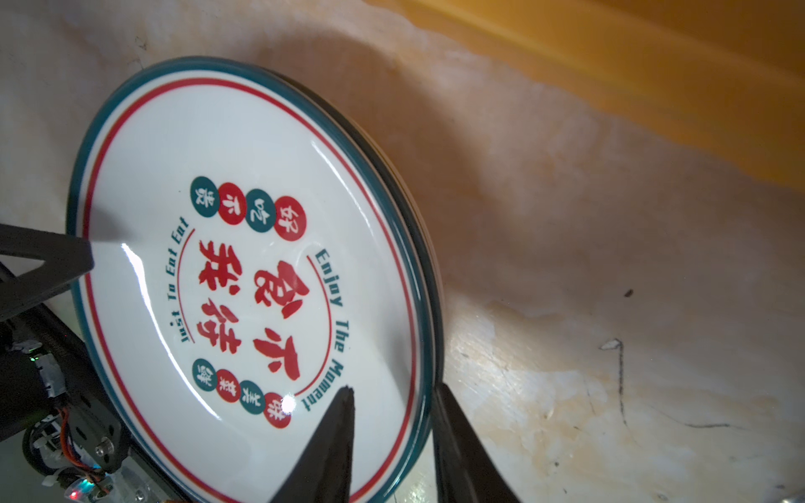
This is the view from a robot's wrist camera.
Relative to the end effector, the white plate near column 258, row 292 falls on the left.
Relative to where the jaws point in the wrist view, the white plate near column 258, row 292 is 0.2 inches up.
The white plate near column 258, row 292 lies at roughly 5.3 inches from the camera.
